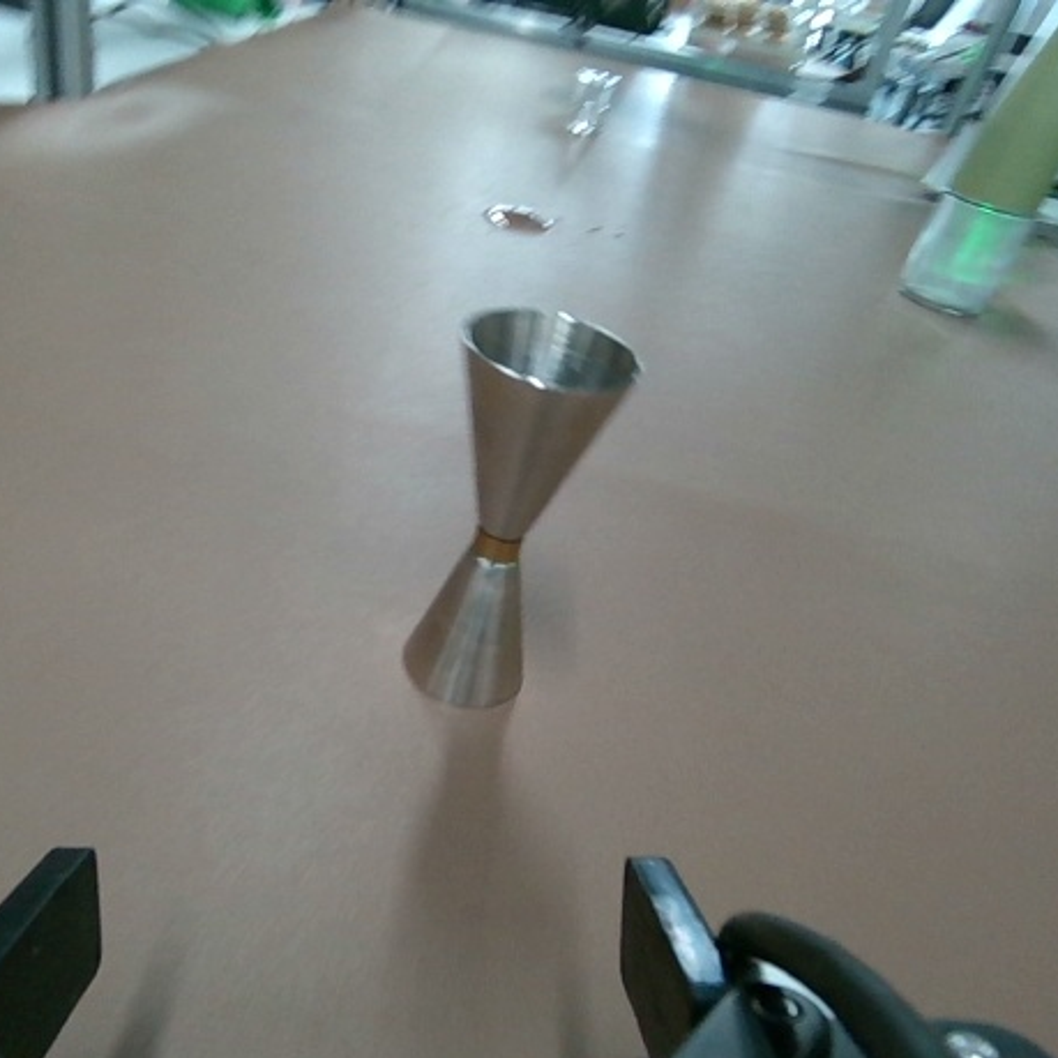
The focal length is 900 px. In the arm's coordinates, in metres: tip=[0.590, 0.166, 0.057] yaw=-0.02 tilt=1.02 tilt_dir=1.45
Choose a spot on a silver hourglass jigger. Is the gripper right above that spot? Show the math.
Silver hourglass jigger: pixel (508, 499)
Where the gripper would land: (332, 1048)
Offset right in the picture ≈ 0.035 m
Offset up in the picture ≈ 0.116 m
Picture right, in the arm's axes = (cos(yaw), sin(yaw)) = (cos(-0.02), sin(-0.02)) = (1.000, -0.020)
Picture up, in the arm's axes = (-sin(yaw), cos(yaw)) = (0.020, 1.000)
Move = offset right × picture right + offset up × picture up = 0.035 × (1.000, -0.020) + 0.116 × (0.020, 1.000) = (0.037, 0.115) m
New position = tip + move = (0.590, 0.166) + (0.037, 0.115) = (0.627, 0.281) m
Distance to move = √(0.037² + 0.115²) = 0.121 m
Lined up (within 0.02 m)? 0.121 ≥ 0.02, so no
